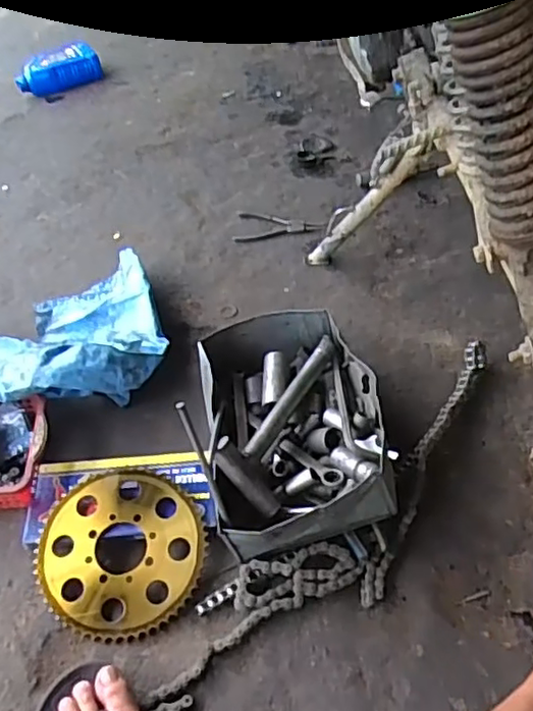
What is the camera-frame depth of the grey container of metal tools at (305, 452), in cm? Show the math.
Edges: (295, 309), (295, 550)
Actual span across the line of sight ≈ 31.8 cm
Apparent span = 550 − 309 = 241 px
Focal length ≈ 660 px
Depth = focal length × actual span ÷ apparent span = 660 × 31.8 ÷ 241 = 87.1 cm
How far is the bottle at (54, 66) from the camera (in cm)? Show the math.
Edges: (17, 86), (99, 56)
Actual span across the line of sight ≈ 21.3 cm
Apparent span = √((99 − 17)² + (86 − 56)²) = 87 px
Depth = focal length × actual span ÷ apparent span = 660 × 21.3 ÷ 87 = 161.6 cm
